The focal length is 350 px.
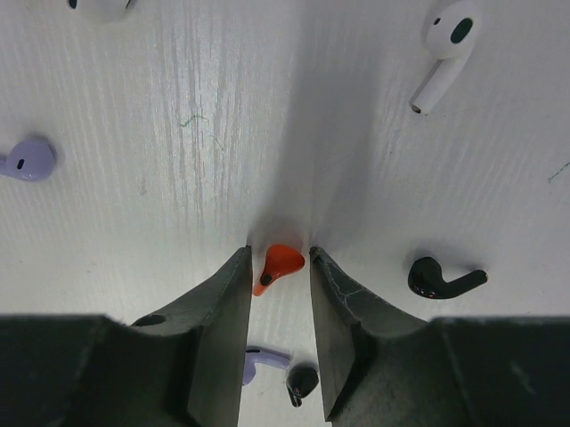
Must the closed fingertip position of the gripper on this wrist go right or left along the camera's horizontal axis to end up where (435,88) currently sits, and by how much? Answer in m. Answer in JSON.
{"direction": "right", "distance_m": 0.050}

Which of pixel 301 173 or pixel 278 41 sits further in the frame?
pixel 301 173

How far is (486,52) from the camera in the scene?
0.107 meters

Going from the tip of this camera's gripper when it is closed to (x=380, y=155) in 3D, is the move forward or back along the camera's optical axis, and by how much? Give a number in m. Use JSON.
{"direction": "back", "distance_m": 0.023}

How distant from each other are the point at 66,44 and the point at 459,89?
13.2 centimetres

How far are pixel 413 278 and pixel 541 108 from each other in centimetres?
7.5

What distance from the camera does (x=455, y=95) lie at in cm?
11.4

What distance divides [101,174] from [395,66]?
118 millimetres

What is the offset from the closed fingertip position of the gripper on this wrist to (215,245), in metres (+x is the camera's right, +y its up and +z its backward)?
(-0.029, 0.003, -0.003)

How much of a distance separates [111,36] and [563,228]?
0.179m

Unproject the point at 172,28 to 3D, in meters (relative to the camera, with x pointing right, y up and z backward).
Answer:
(-0.036, 0.060, -0.111)

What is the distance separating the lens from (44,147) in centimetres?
13.3

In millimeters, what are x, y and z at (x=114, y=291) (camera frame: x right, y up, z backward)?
(-85, -38, -172)

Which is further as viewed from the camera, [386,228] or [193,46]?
[386,228]

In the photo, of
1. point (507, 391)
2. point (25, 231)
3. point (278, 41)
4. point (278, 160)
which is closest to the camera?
point (507, 391)

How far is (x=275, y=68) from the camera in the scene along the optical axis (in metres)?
0.115

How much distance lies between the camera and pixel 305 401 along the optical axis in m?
0.204

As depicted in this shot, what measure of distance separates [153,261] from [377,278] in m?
0.102

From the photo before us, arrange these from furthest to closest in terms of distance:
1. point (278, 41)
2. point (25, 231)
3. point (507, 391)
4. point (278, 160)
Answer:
point (25, 231)
point (278, 160)
point (278, 41)
point (507, 391)

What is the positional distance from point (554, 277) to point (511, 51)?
0.320ft

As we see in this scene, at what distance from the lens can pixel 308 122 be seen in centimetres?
12.3

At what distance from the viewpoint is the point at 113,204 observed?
0.147 meters

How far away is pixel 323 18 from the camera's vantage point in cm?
10.6

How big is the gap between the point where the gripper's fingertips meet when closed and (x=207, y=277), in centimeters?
3.9

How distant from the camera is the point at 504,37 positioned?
4.10 inches

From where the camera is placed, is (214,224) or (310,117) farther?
(214,224)

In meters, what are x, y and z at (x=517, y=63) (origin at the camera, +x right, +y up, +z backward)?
(0.073, 0.047, -0.108)
